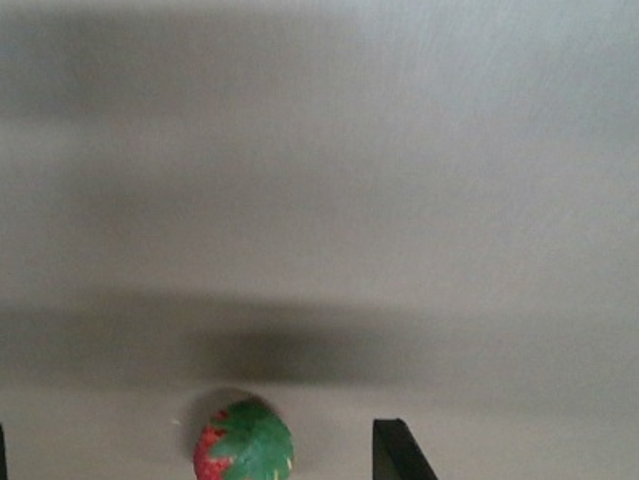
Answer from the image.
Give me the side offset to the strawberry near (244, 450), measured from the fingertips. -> Right 1.5 cm
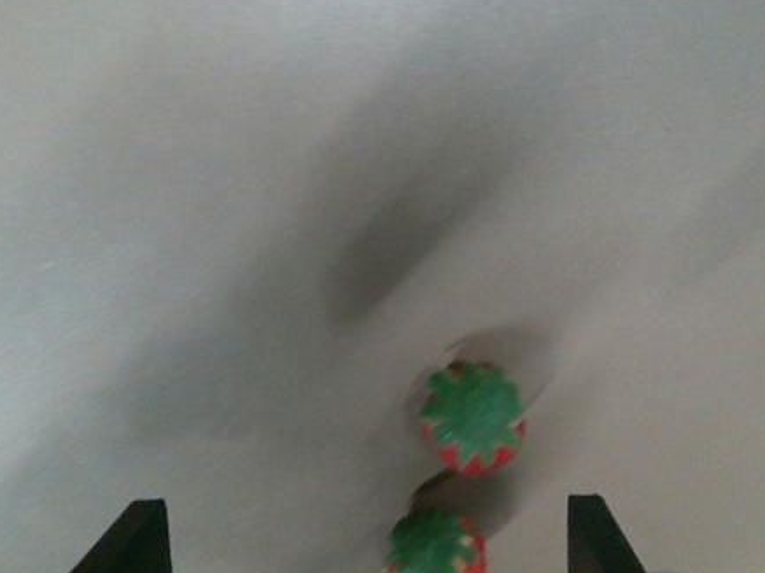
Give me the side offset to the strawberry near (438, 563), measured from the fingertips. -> Right 1.9 cm
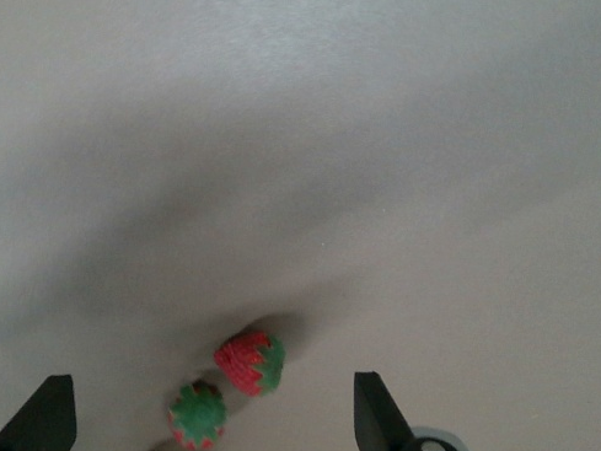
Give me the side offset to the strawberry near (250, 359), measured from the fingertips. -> Right 1.3 cm
